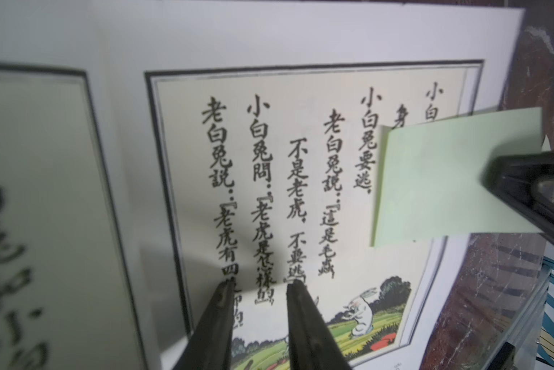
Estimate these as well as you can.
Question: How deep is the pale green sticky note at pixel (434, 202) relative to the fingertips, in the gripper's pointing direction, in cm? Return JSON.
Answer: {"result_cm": 3.2}

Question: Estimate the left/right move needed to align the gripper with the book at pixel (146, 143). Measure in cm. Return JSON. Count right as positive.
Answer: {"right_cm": -3.5}

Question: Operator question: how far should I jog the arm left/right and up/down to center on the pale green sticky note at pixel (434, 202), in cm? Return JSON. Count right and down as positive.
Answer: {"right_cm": 8.5, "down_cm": -1.5}

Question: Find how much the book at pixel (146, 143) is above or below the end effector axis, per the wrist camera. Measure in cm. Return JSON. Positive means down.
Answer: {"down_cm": -5.7}

